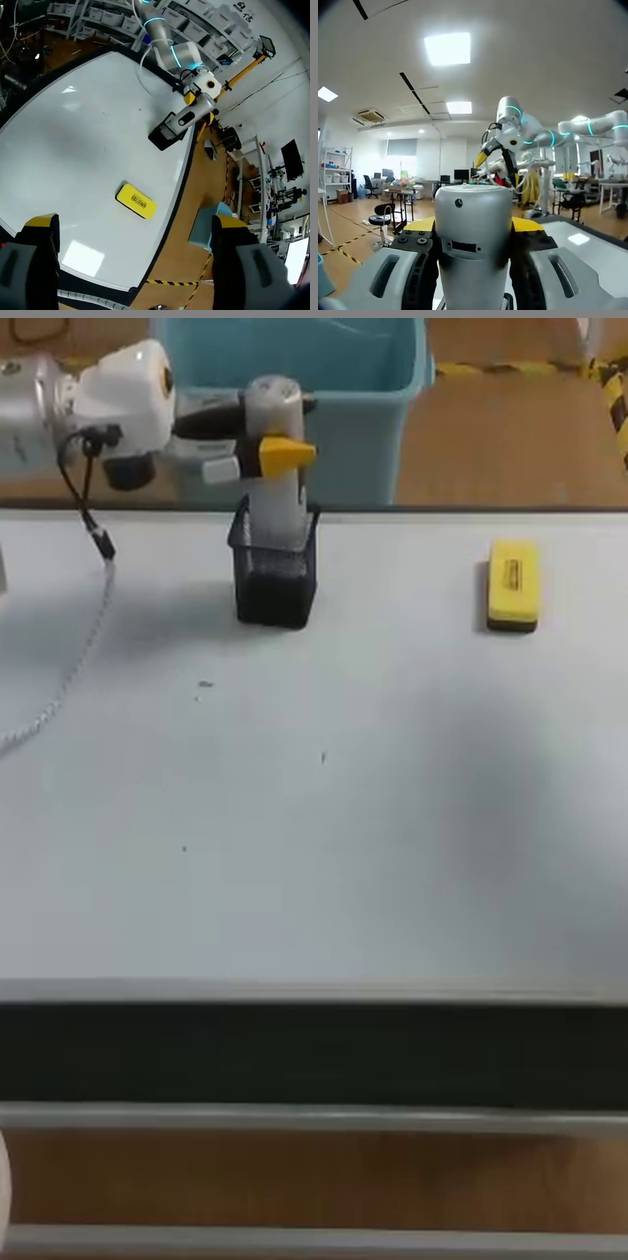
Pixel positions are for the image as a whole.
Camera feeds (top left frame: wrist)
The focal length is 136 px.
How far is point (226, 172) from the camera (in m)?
2.01
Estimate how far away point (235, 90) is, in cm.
171.3
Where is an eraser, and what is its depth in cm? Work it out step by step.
Position in the image: (137, 201)
Opposite edges: (131, 210), (143, 193)
Apparent span = √((143 - 131)² + (210 - 193)²) = 21 px
Physical span ≈ 5.3 cm
Depth = focal length × physical span / apparent span = 136 × 5.3 / 21 = 34.3 cm
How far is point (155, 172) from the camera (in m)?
0.42
